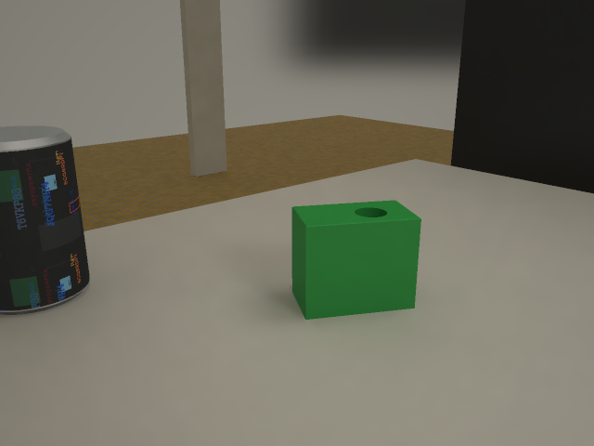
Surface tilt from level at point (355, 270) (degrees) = 90 deg
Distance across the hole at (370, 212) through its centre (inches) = 0.8 in
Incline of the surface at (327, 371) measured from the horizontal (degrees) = 0 deg
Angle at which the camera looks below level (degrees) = 19 deg
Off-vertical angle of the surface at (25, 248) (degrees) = 0 deg
